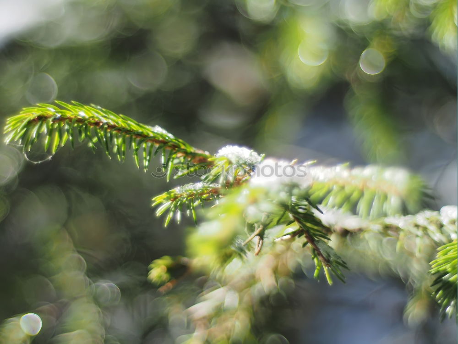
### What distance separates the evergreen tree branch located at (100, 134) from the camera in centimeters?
19.2 cm

